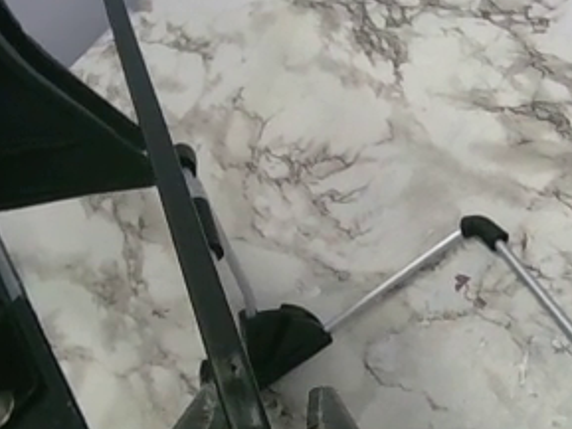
Q1. Depth check: which is nearer the camera, point x=307, y=103 or point x=90, y=176?
A1. Between point x=307, y=103 and point x=90, y=176, the lens is nearest to point x=90, y=176.

Q2. How far away does point x=517, y=78 sit from the point where this was shot?
A2. The camera is separated from point x=517, y=78 by 0.436 m.

Q3. If I'm looking through this camera, how far away is point x=557, y=412?
A3. The camera sees point x=557, y=412 at a depth of 0.310 m.

Q4. closer to camera: point x=167, y=331 or point x=287, y=321?
A4. In this photo, of point x=167, y=331 and point x=287, y=321, the one closer to the camera is point x=287, y=321.

Q5. How far back from the lens is point x=479, y=123?
A5. Relative to the camera, point x=479, y=123 sits at a depth of 0.430 m.

Q6. dist point x=517, y=78 to point x=167, y=331?
A6. Point x=167, y=331 lies at a distance from point x=517, y=78 of about 0.250 m.

